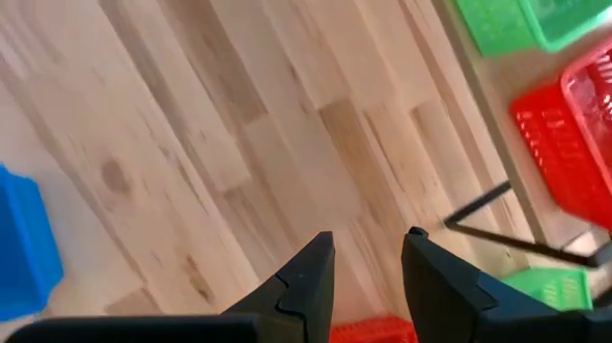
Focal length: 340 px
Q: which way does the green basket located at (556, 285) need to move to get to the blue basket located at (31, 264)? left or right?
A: Left.
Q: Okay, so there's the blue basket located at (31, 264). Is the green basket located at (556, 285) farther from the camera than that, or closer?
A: Farther.
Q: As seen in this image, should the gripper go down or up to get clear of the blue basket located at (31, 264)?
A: Up.
